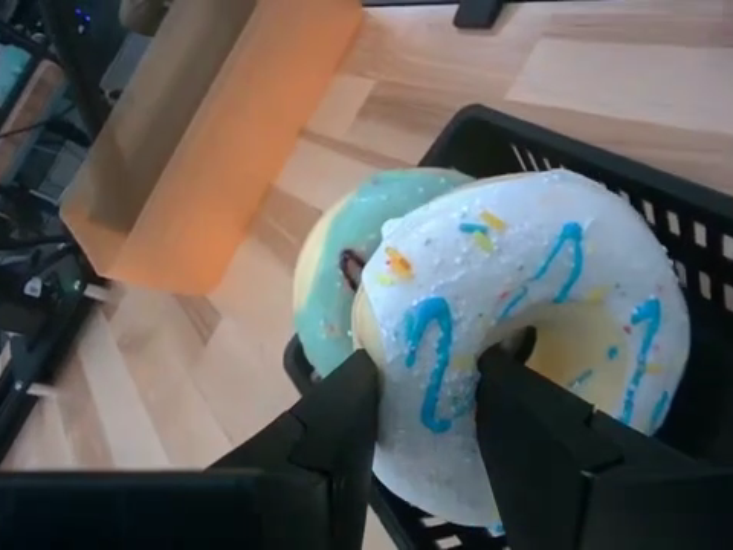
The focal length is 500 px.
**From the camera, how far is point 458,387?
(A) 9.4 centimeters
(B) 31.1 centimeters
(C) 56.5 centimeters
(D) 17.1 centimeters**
A

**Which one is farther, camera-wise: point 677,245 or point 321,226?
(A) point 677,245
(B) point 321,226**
B

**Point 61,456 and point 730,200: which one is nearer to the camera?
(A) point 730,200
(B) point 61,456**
A

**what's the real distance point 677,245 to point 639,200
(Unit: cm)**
1.6 centimeters.

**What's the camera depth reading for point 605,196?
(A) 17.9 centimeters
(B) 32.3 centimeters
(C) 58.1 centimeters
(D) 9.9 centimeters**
D

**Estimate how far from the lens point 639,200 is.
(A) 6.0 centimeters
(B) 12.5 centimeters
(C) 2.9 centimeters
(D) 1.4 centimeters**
B

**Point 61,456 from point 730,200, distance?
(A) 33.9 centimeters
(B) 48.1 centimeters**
B

